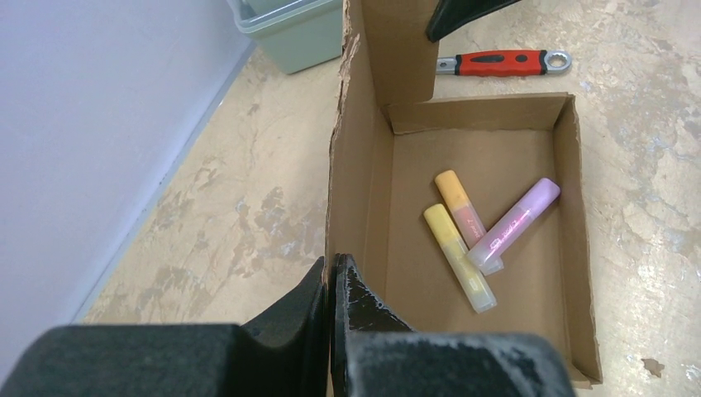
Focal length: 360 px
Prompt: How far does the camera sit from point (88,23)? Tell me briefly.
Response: Roughly 426 mm from the viewpoint.

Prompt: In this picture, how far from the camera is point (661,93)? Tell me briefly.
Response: About 393 mm from the camera.

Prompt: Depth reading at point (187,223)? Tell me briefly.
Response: 506 mm or so.

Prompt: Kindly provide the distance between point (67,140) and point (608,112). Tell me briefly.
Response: Just about 656 mm.

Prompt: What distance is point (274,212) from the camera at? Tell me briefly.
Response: 472 mm, roughly.

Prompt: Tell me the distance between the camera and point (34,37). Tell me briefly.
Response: Roughly 389 mm.

